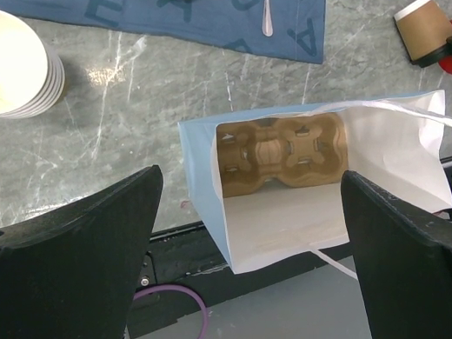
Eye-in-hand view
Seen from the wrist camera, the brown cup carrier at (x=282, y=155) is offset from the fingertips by 3 centimetres right.
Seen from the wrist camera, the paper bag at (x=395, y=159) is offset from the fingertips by 15 centimetres right.
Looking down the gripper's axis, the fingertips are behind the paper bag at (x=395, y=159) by 13 centimetres.
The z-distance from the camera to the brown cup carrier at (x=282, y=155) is 48 centimetres.
